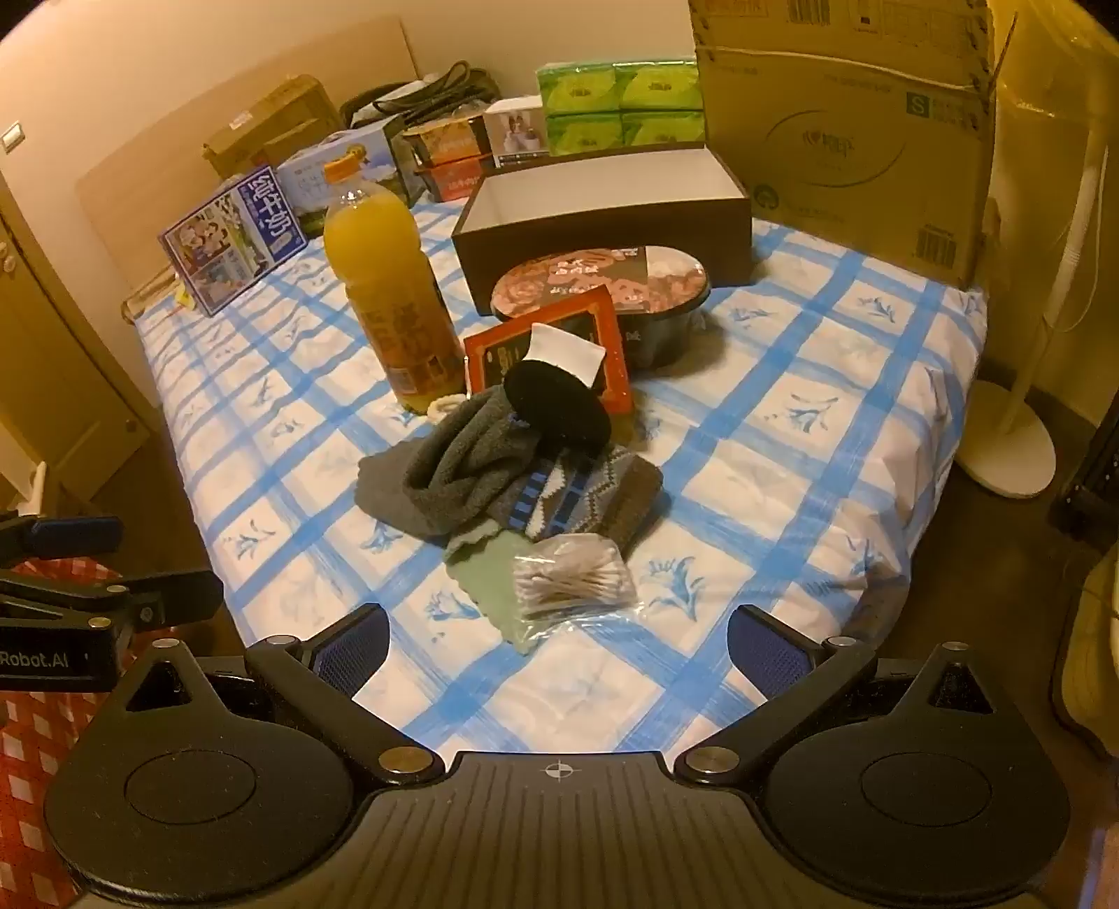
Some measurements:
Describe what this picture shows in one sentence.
A black gripper faces a bed with a blue and white checked cover, on which sit a bottle of orange drink, folded cloths, a bag of cotton swabs, an oval food tub and assorted boxes.
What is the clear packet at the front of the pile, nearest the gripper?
It is a clear plastic bag of cotton swabs.
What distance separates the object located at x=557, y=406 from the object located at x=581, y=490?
6.4 centimetres
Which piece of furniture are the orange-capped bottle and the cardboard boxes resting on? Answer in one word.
Bed
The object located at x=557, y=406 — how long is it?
9.0 centimetres
